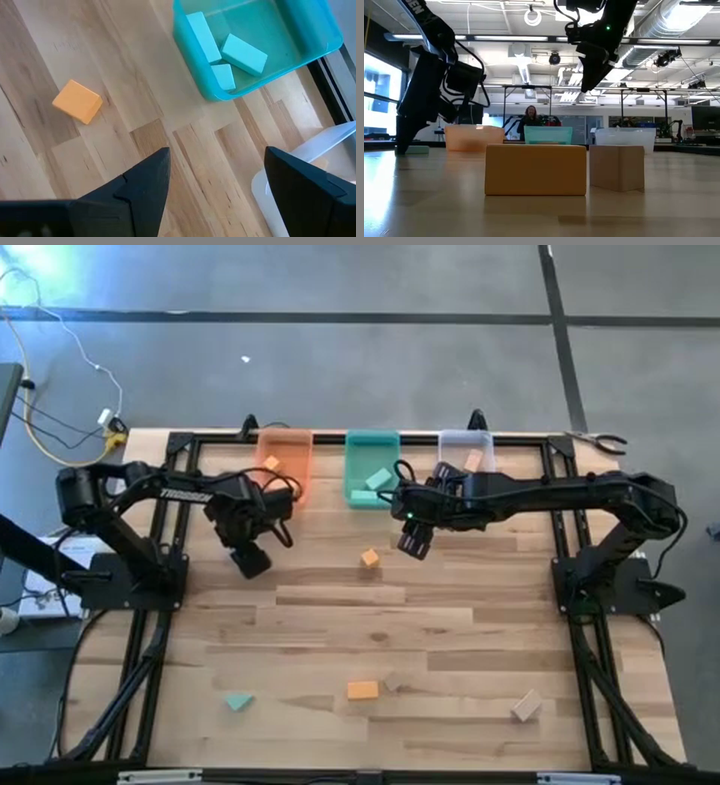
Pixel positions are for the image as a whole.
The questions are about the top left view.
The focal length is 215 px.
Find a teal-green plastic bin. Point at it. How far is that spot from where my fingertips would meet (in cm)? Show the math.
Where the fingertips would meet: pixel (220, 156), depth ≈ 10.9 cm
Teal-green plastic bin: pixel (258, 42), depth ≈ 30.1 cm
Ahead = object depth - fingertip depth = 30.1 - 10.9 = 19.2 cm
Right of the fingertips ≈ 7.3 cm
Down from the fingertips ≈ -12.7 cm
Straight-line distance = √(ahead² + right² + down²) = √(19.2² + 7.3² + (-12.7)²) = 24.1 cm
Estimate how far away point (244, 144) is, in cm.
27.8
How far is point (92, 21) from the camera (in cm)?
23.8
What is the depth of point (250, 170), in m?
0.276
